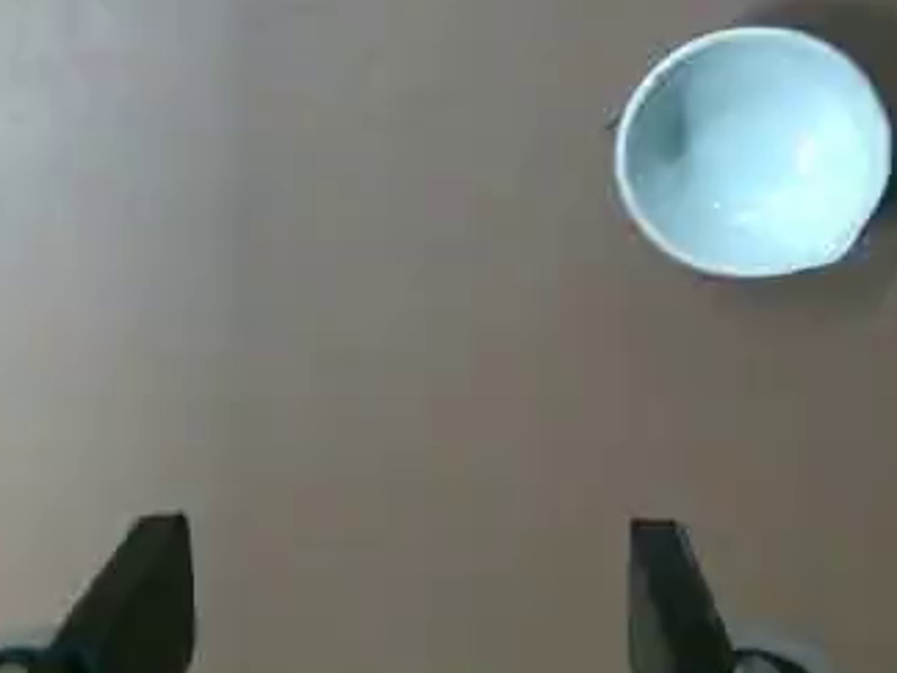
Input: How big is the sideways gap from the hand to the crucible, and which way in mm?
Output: 82 millimeters to the right.
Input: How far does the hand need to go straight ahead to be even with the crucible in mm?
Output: ~133 millimeters.
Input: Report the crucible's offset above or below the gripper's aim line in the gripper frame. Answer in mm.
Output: 46 millimeters up.
